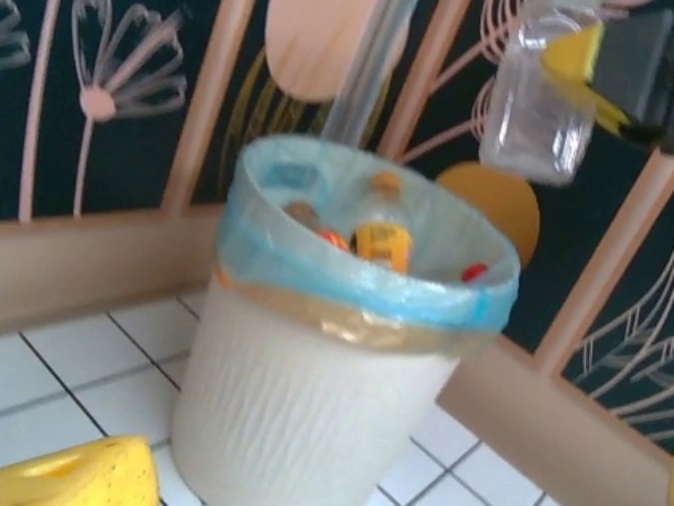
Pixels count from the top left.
camera depth of the blue bag at pixel (447, 303): 0.460 m.
camera depth of the point at (386, 485): 0.690 m.
camera depth of the point at (442, 465): 0.753 m.
camera depth of the point at (164, 143): 0.753 m.
camera depth of the point at (661, 210): 0.710 m.
